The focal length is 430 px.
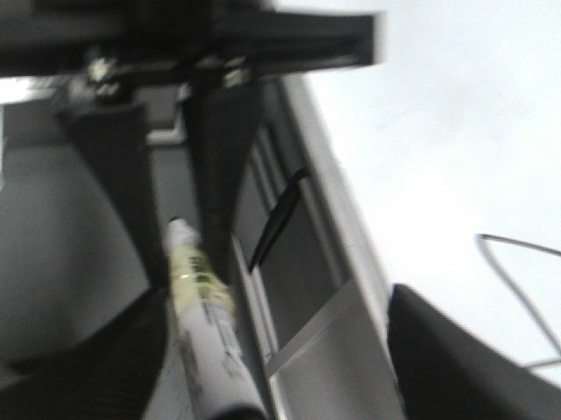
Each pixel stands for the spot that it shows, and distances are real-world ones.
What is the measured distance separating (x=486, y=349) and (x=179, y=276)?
3.76 inches

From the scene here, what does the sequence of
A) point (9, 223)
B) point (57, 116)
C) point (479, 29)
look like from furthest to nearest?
point (9, 223), point (479, 29), point (57, 116)

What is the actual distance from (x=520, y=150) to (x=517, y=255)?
7.1 cm

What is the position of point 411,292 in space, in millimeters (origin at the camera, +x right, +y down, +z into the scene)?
(32, 23, 108)

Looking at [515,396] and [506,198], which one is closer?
[515,396]

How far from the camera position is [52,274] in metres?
1.101

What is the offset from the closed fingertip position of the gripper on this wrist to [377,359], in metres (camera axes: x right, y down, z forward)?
(0.089, 0.121, 0.298)

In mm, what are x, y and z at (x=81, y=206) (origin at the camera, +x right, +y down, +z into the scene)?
(-573, 14, 1223)

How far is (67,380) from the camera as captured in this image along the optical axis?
7.0cm

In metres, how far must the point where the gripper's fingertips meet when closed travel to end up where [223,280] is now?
0.040

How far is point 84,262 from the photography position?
114.0 cm

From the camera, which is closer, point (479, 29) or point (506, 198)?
point (506, 198)

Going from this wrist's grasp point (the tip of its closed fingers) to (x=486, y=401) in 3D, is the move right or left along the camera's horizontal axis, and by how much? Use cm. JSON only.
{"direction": "right", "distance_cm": 3.0}

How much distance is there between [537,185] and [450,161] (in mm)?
56

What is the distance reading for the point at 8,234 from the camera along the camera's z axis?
3.706 ft

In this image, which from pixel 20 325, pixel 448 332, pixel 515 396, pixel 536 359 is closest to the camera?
pixel 515 396

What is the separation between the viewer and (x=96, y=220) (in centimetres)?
121.5

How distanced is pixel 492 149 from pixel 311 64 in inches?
8.14

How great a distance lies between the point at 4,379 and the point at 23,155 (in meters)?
0.806

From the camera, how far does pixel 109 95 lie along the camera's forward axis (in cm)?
13.0

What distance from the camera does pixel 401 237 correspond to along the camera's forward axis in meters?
0.312

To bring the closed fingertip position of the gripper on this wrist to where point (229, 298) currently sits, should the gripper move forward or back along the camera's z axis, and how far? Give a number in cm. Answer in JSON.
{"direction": "forward", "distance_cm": 2.2}

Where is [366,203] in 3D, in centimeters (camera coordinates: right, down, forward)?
(6.4, 0.2, 33.2)

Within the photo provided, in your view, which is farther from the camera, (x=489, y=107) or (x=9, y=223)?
(x=9, y=223)

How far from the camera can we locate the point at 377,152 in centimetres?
34.1

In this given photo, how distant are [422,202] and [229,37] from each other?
0.222m

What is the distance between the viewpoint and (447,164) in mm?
312
